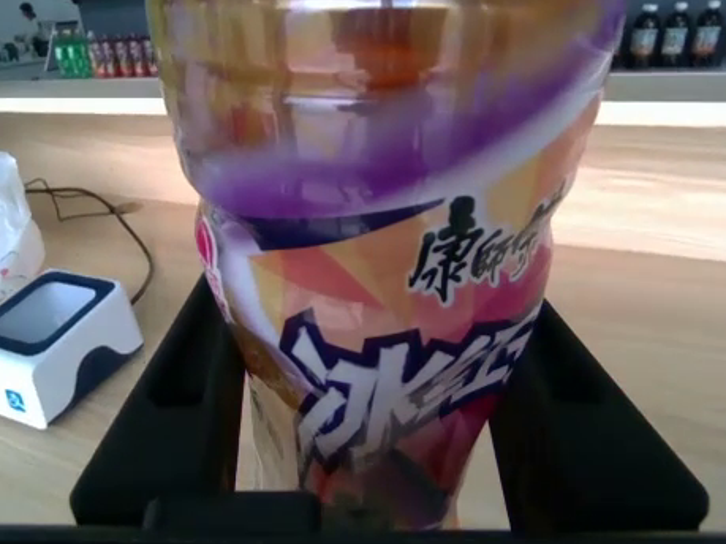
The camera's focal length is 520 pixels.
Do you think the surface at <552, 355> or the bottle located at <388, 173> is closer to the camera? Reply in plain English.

The bottle located at <388, 173> sits closer.

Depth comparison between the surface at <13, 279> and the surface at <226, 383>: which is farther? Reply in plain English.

The surface at <13, 279> is more distant.

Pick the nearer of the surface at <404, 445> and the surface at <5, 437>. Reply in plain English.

The surface at <404, 445> is the nearer one.

